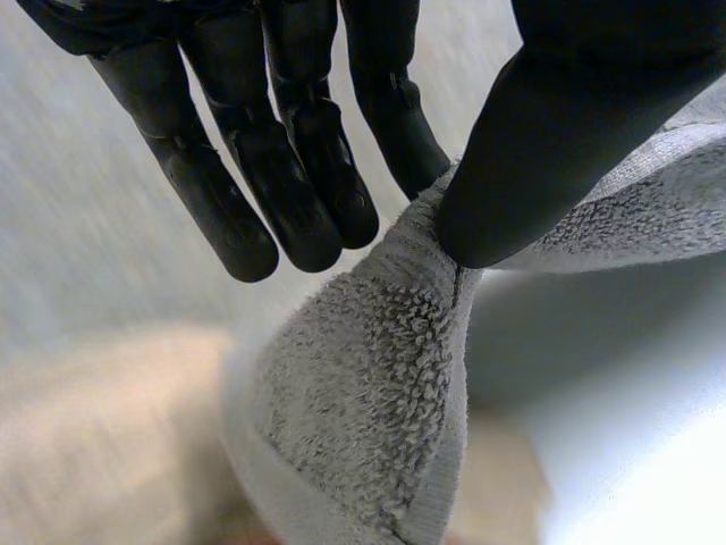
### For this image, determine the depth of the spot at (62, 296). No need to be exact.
52 centimetres

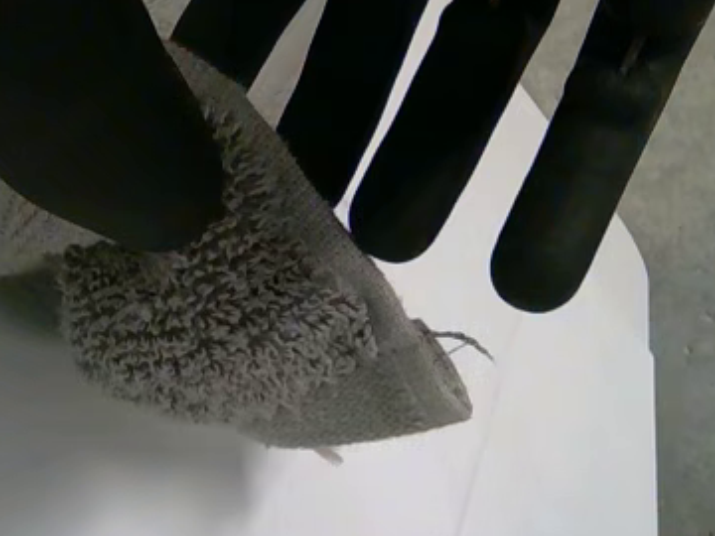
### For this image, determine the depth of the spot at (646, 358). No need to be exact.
53 centimetres

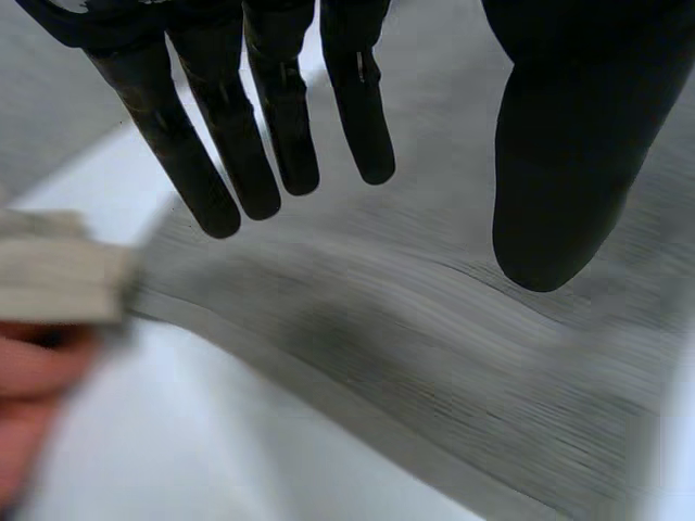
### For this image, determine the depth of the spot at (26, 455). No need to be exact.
26 centimetres

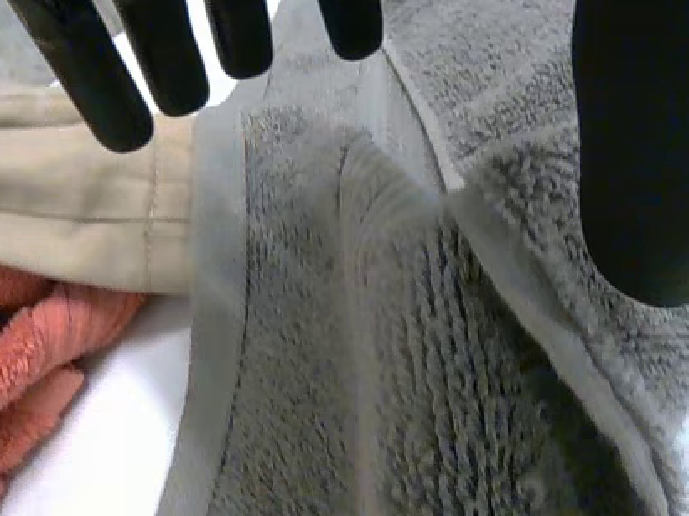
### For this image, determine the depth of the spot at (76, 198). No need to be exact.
21 centimetres

